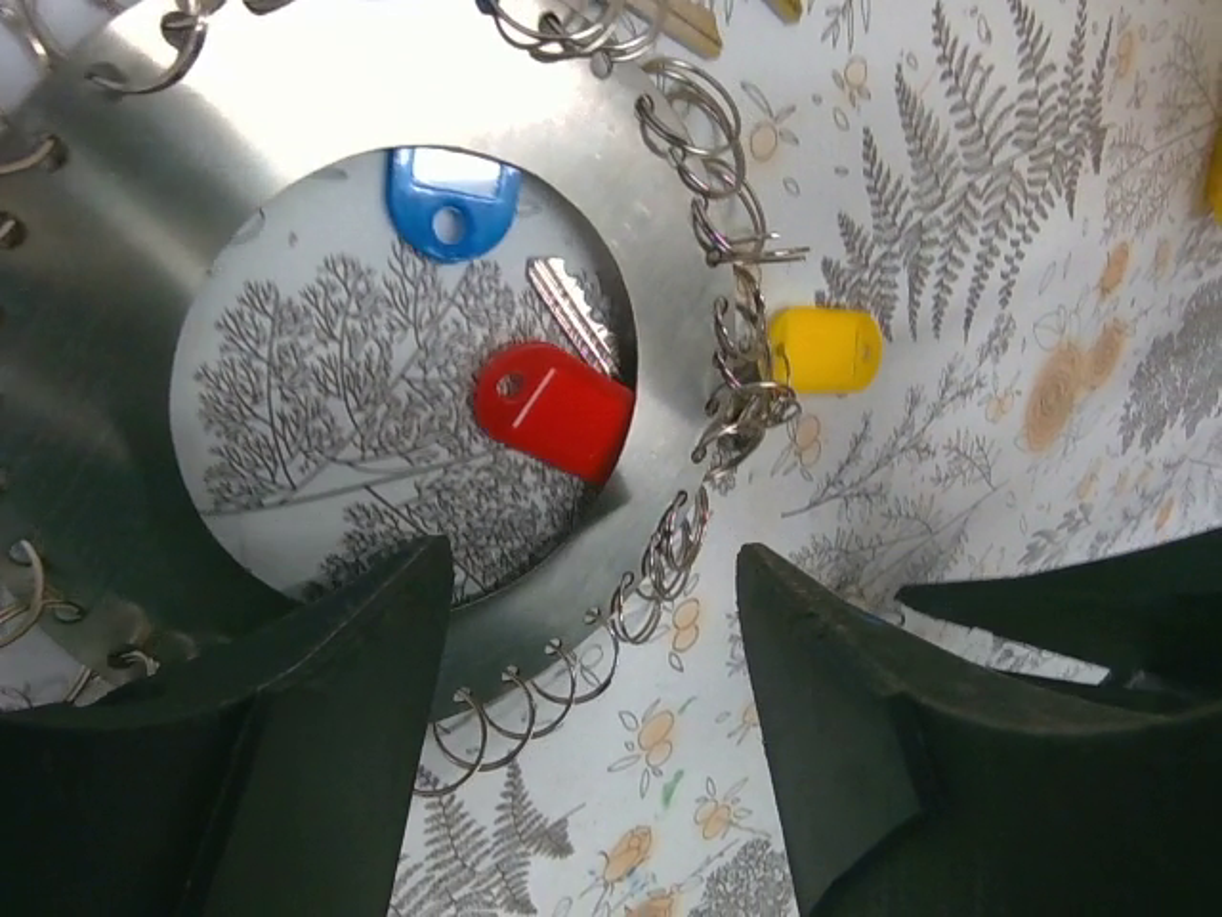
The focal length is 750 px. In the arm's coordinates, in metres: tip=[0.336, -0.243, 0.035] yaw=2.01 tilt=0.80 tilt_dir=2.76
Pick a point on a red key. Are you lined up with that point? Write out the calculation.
Red key: pixel (545, 402)
Spot straight below the gripper: (537, 523)
Error right in the picture: about 0.000 m
Error up in the picture: about 0.029 m
Picture right, in the arm's axes = (cos(yaw), sin(yaw)) = (cos(2.01), sin(2.01)) = (-0.425, 0.905)
Picture up, in the arm's axes = (-sin(yaw), cos(yaw)) = (-0.905, -0.425)
Move = error right * picture right + error up * picture up = 0.000 * (-0.425, 0.905) + 0.029 * (-0.905, -0.425) = (-0.026, -0.012) m
Goal = tip + move = (0.336, -0.243) + (-0.026, -0.012) = (0.310, -0.255) m
Distance to move = sqrt((-0.026)^2 + (-0.012)^2) = 0.029 m
Lined up (within 0.02 m)? 0.029 >= 0.02, so no
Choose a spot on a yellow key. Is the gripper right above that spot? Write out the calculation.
Yellow key: pixel (825, 348)
Spot straight below the gripper: (537, 523)
Error right in the picture: about 0.082 m
Error up in the picture: about 0.030 m
Picture right, in the arm's axes = (cos(yaw), sin(yaw)) = (cos(2.01), sin(2.01)) = (-0.425, 0.905)
Picture up, in the arm's axes = (-sin(yaw), cos(yaw)) = (-0.905, -0.425)
Move = error right * picture right + error up * picture up = 0.082 * (-0.425, 0.905) + 0.030 * (-0.905, -0.425) = (-0.062, 0.061) m
Goal = tip + move = (0.336, -0.243) + (-0.062, 0.061) = (0.274, -0.182) m
Distance to move = sqrt((-0.062)^2 + 0.061^2) = 0.087 m
Lined up (within 0.02 m)? 0.087 >= 0.02, so no
